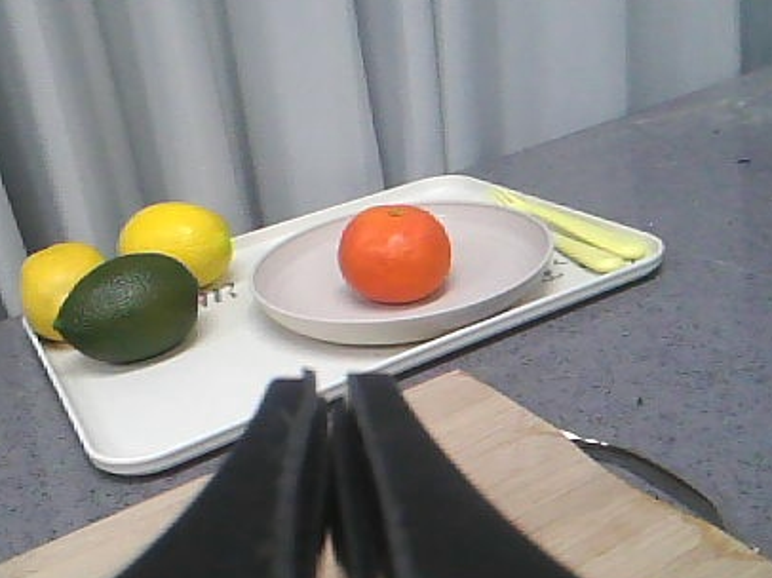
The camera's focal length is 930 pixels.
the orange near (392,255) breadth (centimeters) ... 6.9
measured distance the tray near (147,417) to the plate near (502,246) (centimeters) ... 26.6
